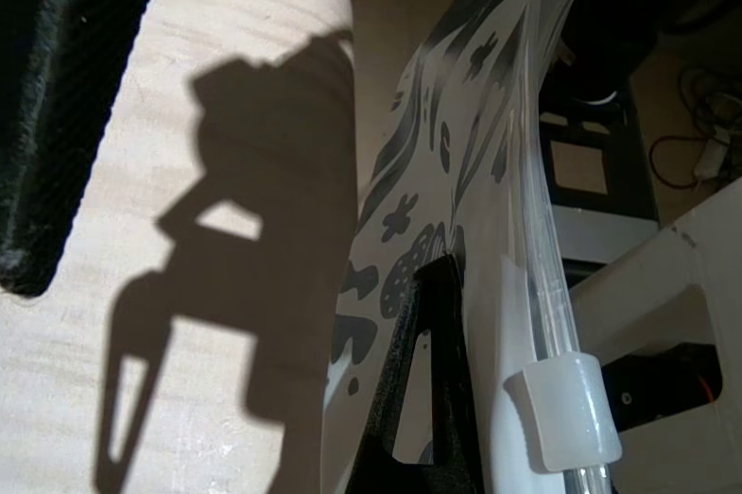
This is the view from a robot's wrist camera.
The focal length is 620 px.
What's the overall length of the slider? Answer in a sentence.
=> I'd guess 0.012 m.
